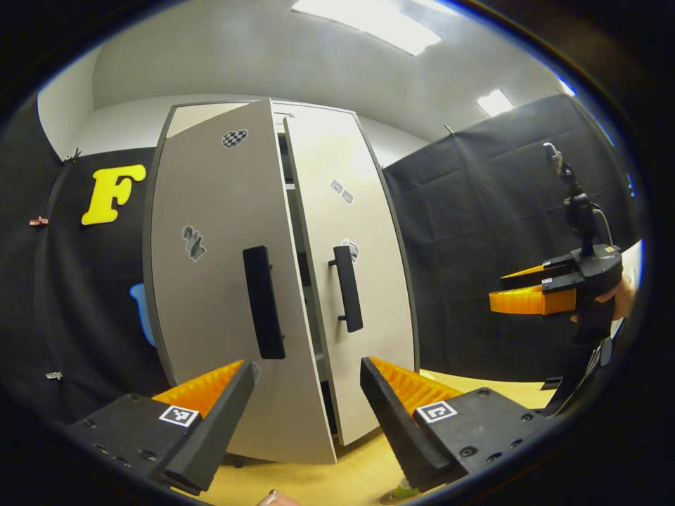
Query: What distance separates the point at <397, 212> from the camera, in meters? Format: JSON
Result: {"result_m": 1.393}
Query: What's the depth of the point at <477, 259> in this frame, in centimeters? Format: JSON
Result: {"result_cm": 100.7}
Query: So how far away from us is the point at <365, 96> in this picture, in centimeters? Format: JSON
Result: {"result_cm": 177.6}
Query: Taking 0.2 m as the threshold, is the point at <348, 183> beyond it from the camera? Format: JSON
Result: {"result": true}
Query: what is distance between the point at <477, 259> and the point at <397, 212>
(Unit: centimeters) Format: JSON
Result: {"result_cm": 60.8}
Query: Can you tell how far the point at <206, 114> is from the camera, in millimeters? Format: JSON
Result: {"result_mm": 381}
